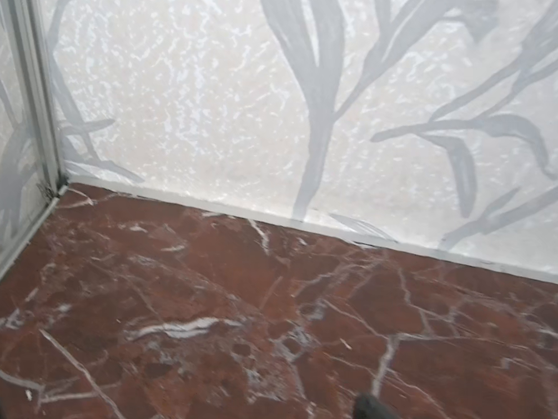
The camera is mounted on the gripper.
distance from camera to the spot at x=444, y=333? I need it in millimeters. 485 millimeters
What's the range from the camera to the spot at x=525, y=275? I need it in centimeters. 59.0 centimeters
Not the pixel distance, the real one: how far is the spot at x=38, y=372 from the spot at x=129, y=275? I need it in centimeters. 13.9 centimeters
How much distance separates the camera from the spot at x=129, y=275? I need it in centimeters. 42.2 centimeters
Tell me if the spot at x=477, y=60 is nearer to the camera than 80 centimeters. Yes
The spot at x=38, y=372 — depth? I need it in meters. 0.314 meters
